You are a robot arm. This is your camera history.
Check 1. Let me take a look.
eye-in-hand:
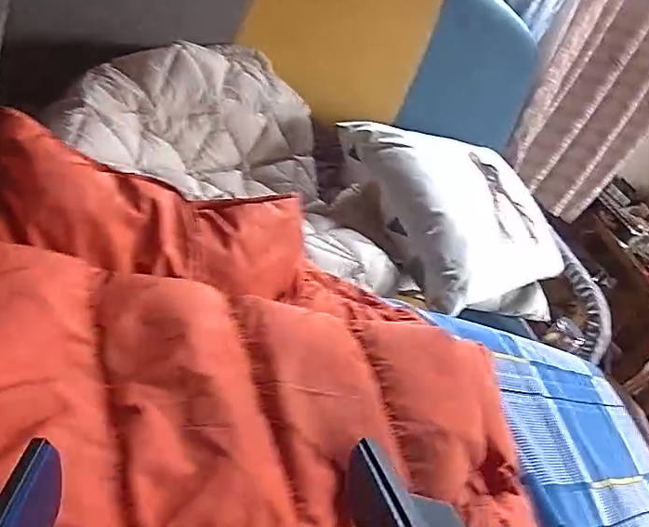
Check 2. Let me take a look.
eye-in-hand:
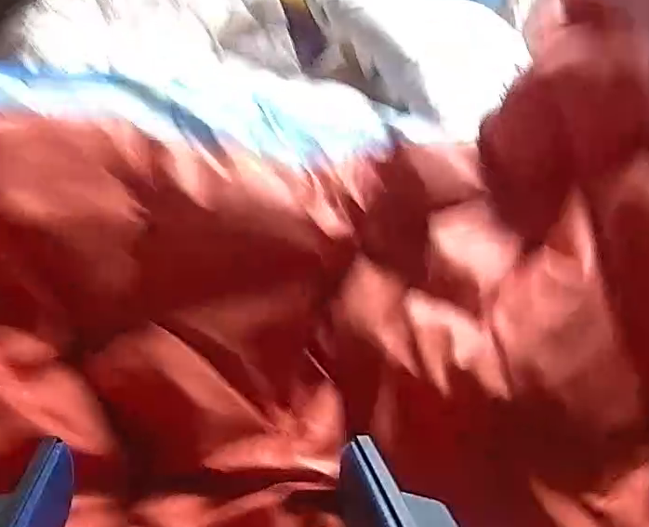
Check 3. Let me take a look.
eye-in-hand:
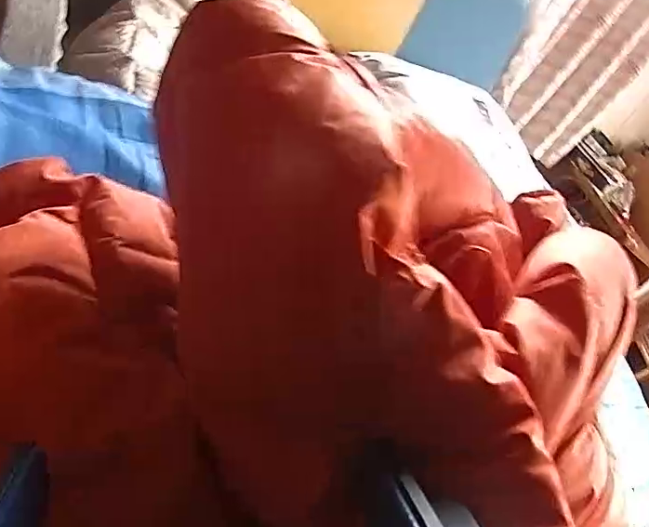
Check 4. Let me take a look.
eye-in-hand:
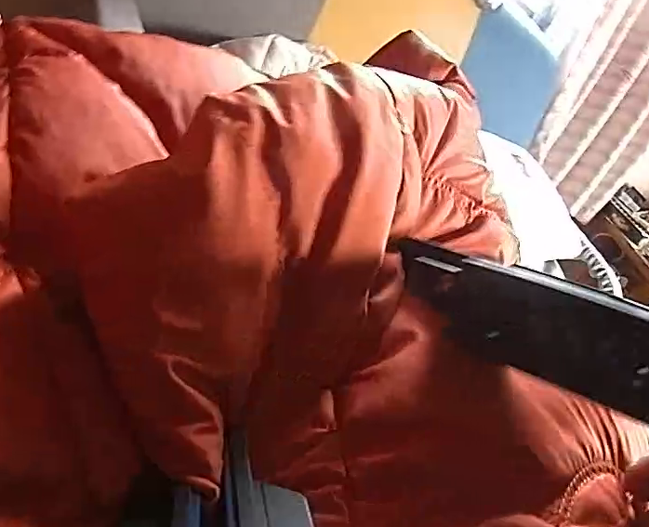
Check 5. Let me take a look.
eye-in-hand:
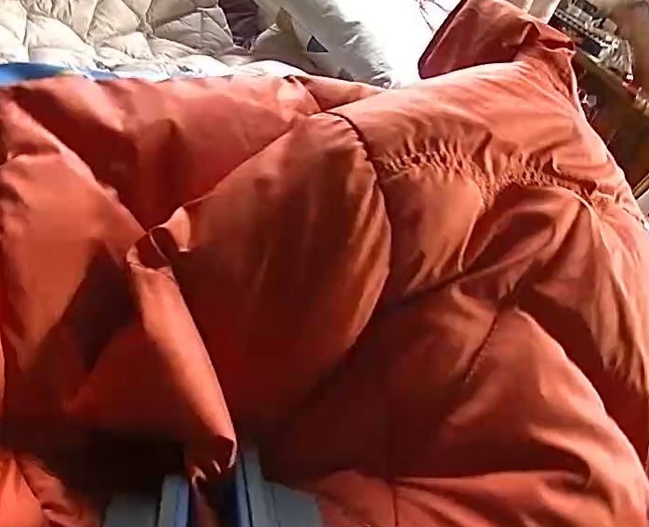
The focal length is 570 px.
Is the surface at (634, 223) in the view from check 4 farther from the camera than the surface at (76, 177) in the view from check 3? Yes.
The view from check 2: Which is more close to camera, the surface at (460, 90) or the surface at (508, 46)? The surface at (460, 90).
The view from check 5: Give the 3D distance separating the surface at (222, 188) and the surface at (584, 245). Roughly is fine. 10 cm.
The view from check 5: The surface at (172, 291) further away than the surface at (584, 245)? No.
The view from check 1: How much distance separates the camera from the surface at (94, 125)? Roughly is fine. 60 cm.
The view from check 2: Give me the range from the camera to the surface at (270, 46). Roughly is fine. 84 cm.
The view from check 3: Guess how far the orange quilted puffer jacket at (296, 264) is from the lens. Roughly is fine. 12 cm.
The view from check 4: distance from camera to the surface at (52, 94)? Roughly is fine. 13 cm.
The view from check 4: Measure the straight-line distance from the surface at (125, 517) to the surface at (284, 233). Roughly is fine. 6 cm.
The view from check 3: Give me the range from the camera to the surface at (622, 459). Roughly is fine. 57 cm.
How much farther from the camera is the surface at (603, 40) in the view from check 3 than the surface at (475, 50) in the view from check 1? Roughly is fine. 34 cm.
